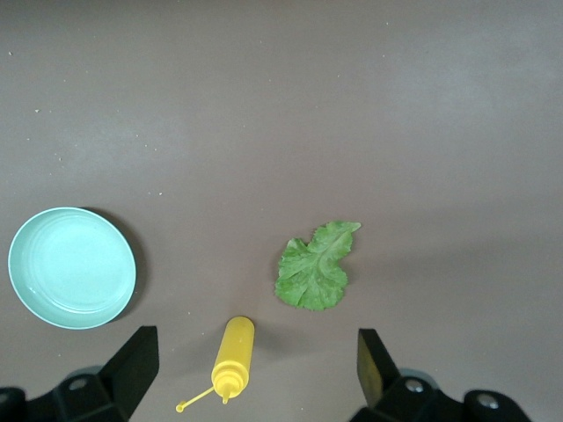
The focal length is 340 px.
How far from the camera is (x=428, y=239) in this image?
54.6 centimetres

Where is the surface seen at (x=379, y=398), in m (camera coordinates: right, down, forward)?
(0.032, 0.062, 0.112)

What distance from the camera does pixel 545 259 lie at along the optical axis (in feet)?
1.81

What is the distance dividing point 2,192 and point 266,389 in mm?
541

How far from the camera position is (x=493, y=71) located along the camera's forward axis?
0.51 meters

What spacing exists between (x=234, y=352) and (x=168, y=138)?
0.33 meters

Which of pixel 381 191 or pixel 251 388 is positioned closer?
pixel 381 191

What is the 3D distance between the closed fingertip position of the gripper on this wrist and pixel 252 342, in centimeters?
38.5

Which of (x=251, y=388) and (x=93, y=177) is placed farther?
(x=251, y=388)

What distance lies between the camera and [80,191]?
536mm

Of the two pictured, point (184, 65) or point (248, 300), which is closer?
point (184, 65)

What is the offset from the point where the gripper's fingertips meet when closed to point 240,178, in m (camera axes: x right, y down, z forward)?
(-0.056, -0.114, 0.369)

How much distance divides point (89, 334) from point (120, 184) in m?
0.26

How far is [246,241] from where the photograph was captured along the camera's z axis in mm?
547

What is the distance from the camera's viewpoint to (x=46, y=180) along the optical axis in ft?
1.75

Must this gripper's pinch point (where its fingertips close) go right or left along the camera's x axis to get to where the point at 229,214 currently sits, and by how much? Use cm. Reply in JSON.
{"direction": "left", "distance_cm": 7.6}

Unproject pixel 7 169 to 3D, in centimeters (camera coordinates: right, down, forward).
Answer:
(-43.5, -6.8, 53.1)

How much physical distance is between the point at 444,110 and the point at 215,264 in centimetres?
43.2

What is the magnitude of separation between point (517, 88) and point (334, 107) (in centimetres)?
28.0

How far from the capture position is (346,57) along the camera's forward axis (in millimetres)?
506

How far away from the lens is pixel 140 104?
1.694 ft

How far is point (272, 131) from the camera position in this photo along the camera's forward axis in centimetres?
52.2

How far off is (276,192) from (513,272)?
410 millimetres

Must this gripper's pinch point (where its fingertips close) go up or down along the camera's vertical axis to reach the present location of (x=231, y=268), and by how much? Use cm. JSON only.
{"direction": "down", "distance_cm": 3.1}

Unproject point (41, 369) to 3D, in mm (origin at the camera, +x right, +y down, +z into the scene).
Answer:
(-416, 271, 580)
